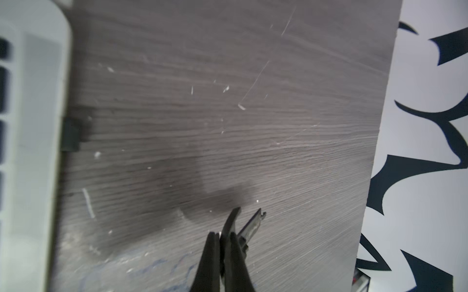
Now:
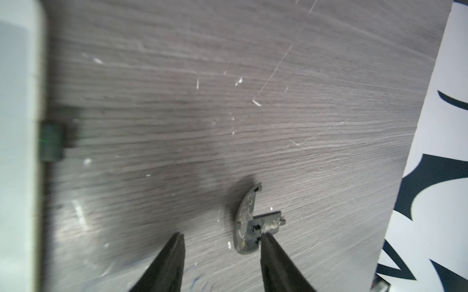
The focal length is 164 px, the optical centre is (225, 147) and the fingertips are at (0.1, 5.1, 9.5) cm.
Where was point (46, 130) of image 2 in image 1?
[67, 125]
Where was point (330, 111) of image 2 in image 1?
[304, 115]
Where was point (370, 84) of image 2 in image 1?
[336, 93]
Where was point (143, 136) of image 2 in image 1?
[145, 133]
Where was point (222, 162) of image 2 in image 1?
[213, 158]
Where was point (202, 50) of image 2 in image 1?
[196, 63]
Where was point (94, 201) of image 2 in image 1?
[101, 190]
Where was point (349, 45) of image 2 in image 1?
[317, 61]
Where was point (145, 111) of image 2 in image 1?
[148, 112]
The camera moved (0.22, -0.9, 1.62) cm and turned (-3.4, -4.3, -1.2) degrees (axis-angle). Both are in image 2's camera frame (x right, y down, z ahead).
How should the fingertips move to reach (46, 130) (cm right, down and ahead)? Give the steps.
Same point in image 1: (67, 125)
Lens distortion: small
Without the rotation = (67, 125) rotated by (3.4, 4.3, 1.2) degrees = (88, 114)
Parallax in x = 88 - 46 = 42 px
Pixels from centre = 88 - 225 = -137 px
Depth = (focal length * move right - pixels from centre * move ahead) / parallax = (164 * 0.22 - (-137) * 1.62) / 42 = (36.08 - (-221.94)) / 42 = 258.02 / 42 = 6.1 cm
Right of the camera = (x - centre x) * depth / focal length = (46 - 225) * 6.1 / 164 = -6.7 cm
Down from the camera = (y - centre y) * depth / focal length = (130 - 147) * 6.1 / 164 = -0.6 cm
From the fingertips = (right, down, depth) - fingertips = (-6.7, -0.6, 6.1) - (0.1, 5.1, 9.5) = (-6.8, -5.7, -3.4) cm
If I closed now, would that point be between the fingertips? no
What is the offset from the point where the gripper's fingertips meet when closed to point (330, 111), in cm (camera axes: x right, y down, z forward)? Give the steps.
Same point in image 1: (304, 115)
Lens distortion: small
Without the rotation = (304, 115) rotated by (3.4, 4.3, 1.2) degrees = (322, 105)
Parallax in x = 322 - 330 = -8 px, too small to triangulate
Depth ~ 14.5 cm
Right of the camera ~ 9.3 cm
Down from the camera ~ -3.0 cm
From the fingertips = (right, down, depth) - fingertips = (9.3, -3.0, 14.5) - (0.1, 5.1, 9.5) = (9.2, -8.1, 5.0) cm
If I closed now, would that point be between the fingertips? no
